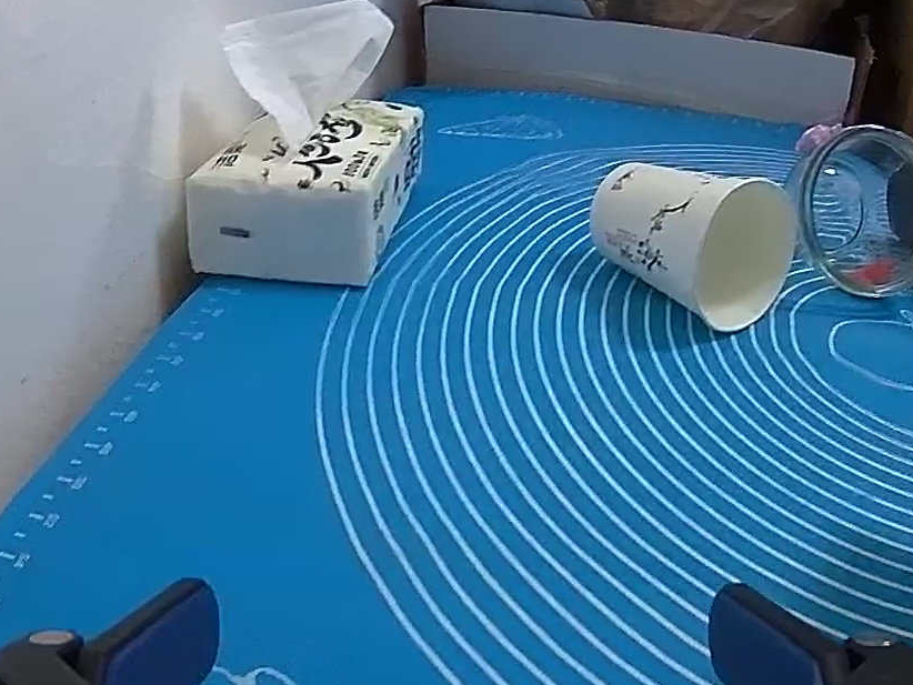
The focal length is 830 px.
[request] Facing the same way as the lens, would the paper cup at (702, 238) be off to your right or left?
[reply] Right
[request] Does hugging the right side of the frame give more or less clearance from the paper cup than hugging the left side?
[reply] Less
